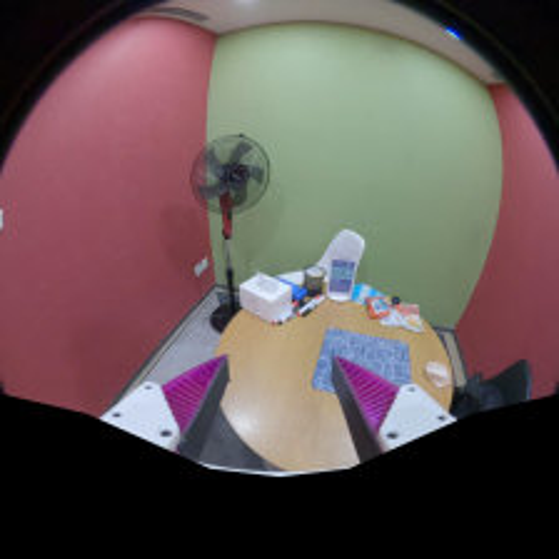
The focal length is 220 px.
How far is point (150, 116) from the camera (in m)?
0.794
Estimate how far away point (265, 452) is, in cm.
36.0
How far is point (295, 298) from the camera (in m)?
0.811
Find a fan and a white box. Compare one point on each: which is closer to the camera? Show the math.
Fan: pixel (230, 175), depth ≈ 100.0 cm
White box: pixel (268, 300), depth ≈ 68.9 cm
Compare the depths: 68.9 < 100.0
Closer to the camera: white box
